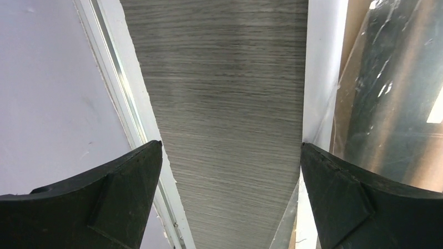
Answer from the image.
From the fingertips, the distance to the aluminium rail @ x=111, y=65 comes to 120 mm.
